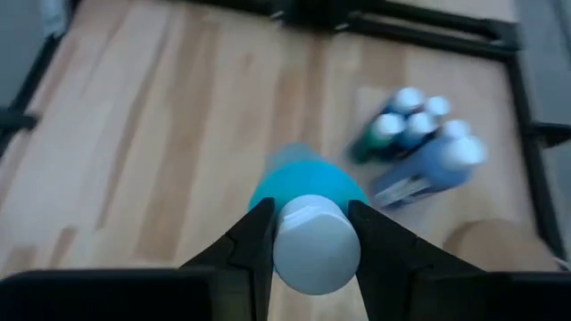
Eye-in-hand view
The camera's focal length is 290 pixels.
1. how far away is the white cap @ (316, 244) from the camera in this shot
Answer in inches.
Its depth is about 3.4 in.
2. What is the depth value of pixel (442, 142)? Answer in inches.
Approximately 11.3 in.
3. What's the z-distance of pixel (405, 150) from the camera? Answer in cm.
It's 35.8 cm away.
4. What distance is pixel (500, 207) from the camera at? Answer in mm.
It's about 421 mm away.
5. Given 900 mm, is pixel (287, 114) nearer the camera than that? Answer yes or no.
yes
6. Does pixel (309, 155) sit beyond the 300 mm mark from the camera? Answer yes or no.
yes
